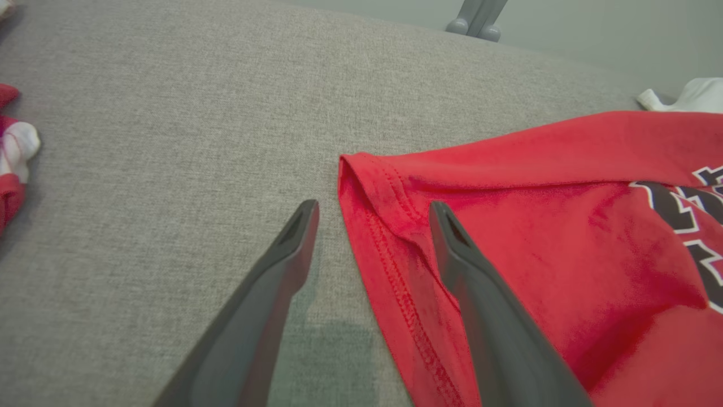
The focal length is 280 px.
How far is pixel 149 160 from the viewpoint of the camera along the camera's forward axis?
0.13 metres

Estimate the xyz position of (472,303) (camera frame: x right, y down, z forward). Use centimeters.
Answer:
(2.8, 2.8, 7.0)

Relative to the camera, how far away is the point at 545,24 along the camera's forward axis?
1.626ft

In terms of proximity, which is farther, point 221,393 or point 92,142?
point 92,142

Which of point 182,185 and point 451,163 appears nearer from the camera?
point 182,185

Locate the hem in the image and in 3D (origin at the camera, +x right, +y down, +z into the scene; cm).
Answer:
(369,248), at (0.4, 2.5, 12.7)

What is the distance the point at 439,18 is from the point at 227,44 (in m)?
0.45

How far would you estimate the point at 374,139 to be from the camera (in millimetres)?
160

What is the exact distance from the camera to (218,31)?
0.618 ft

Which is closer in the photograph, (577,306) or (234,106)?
(577,306)

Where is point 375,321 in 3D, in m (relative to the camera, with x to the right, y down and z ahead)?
(0.006, 0.054, 0.116)

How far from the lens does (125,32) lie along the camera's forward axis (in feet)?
0.58

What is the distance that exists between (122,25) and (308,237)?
0.709 feet

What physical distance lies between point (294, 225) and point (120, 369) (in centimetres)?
8.6

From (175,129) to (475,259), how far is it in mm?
156

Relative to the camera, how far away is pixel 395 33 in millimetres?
225

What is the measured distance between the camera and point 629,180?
0.16 m

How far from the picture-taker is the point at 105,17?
0.602 ft
